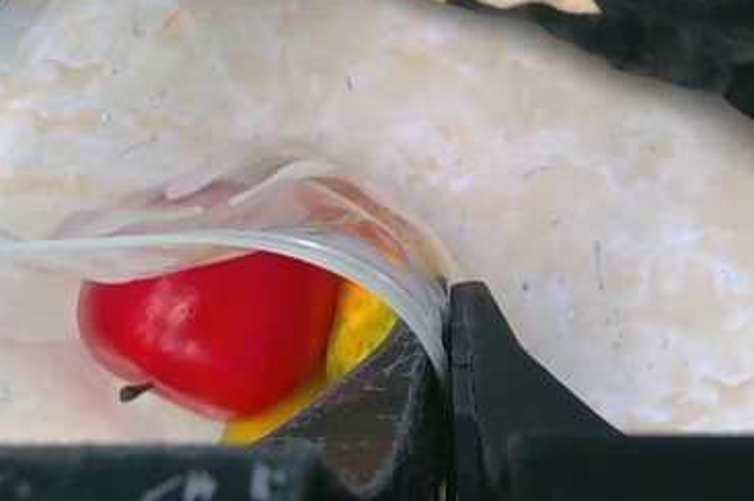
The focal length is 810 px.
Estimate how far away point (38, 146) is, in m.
0.37
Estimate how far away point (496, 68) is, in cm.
41.5
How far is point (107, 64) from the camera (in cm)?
38.3
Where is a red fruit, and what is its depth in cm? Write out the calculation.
Pixel: (224, 337)
Edges: (102, 361), (332, 319)
Apparent size = √((332 − 102)² + (361 − 319)²) = 234 px
Physical size ≈ 7.5 cm
Depth = focal length × physical size ÷ apparent size = 810 × 7.5 ÷ 234 = 26.0 cm
